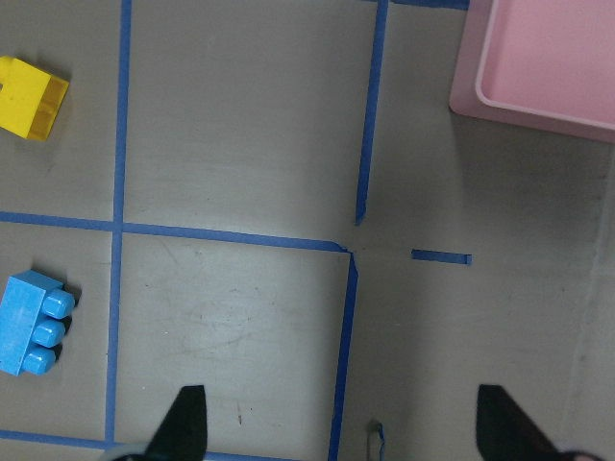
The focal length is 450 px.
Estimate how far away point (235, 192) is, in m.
0.443
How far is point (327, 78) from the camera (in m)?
0.428
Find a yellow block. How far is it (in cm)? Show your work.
Position in the image: (30, 97)
Edge pixels: (9, 131), (36, 67)
Size in the image = sqrt((36 - 9)**2 + (131 - 67)**2) = 69 px
Physical size ~ 6.4 cm
Distance = focal length * physical size / size in the image = 450 * 6.4 / 69 = 41.7 cm
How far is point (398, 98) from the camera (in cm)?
42.9
